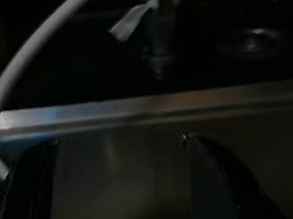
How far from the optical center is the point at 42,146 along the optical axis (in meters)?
0.09

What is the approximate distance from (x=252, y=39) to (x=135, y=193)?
0.671ft

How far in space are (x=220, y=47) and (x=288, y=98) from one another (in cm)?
8.8

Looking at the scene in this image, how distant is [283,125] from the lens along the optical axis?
418mm

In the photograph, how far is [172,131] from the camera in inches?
16.20

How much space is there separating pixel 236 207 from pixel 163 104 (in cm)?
33.2

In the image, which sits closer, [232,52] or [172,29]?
[172,29]

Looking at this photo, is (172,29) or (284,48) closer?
(172,29)

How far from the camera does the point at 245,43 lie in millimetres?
453

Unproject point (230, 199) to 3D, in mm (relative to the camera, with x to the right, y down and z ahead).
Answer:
(16, 18, 85)

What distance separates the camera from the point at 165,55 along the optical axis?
433mm

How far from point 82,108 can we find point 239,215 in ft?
1.12

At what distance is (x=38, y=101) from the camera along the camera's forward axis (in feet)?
1.36

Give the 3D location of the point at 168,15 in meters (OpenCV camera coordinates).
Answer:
(0.019, -0.087, 0.382)

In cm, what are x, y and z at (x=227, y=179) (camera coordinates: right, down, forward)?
(1.6, 1.4, 8.9)

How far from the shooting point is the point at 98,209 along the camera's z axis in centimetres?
43.6

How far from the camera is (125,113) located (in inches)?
16.07

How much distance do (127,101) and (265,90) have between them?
0.443 feet

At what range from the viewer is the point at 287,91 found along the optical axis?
42.0 cm

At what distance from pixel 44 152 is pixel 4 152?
0.33 metres
